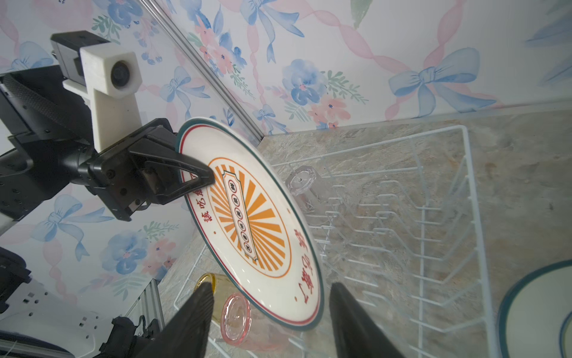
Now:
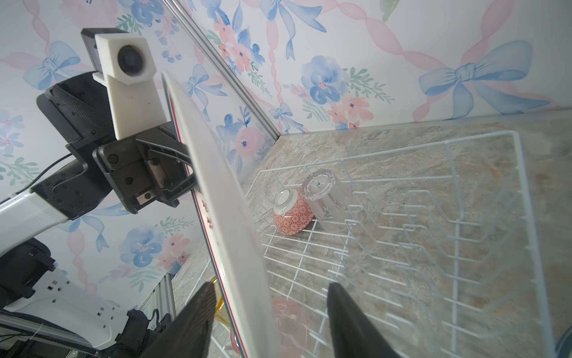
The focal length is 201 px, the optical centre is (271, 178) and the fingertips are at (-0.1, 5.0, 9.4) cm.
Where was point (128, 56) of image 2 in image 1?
[116, 70]
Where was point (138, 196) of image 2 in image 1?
[130, 204]
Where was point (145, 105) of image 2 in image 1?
[124, 112]
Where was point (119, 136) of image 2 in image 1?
[100, 145]
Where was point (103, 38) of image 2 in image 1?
[94, 55]
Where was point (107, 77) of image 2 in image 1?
[93, 91]
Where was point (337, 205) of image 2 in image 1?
[318, 199]
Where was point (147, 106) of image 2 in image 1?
[126, 113]
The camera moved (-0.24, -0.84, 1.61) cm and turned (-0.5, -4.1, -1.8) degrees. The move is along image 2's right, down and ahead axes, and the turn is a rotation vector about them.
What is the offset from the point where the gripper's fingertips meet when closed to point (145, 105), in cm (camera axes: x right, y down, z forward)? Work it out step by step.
Same point in image 1: (124, 112)
Lens distortion: small
Corrected for the turn = (124, 112) rotated by (0.5, 4.1, 1.8) degrees = (147, 109)
Parallax in y = 109 - 105 = 4 px, too small to triangulate
Depth ~ 19.1 cm
Right of the camera ~ -11.9 cm
Down from the camera ~ -6.6 cm
From the fingertips = (right, down, depth) - fingertips = (-11.9, -6.6, 19.1) - (-0.1, 5.0, 9.4) = (-11.8, -11.6, 9.7) cm
Would the fingertips close on that exact spot? no
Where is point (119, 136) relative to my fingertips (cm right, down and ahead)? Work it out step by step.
Same point in image 1: (100, 145)
Lens distortion: small, but non-square pixels can throw off triangulation
Depth ~ 18.3 cm
Right of the camera = (x - centre x) * depth / focal length = (119 - 271) * 18.3 / 201 = -13.8 cm
Down from the camera = (y - centre y) * depth / focal length = (136 - 178) * 18.3 / 201 = -3.8 cm
From the fingertips = (right, down, depth) - fingertips = (-13.8, -3.8, 18.3) - (-0.1, 5.0, 9.4) = (-13.7, -8.8, 8.9) cm
Would the fingertips close on that exact spot? no
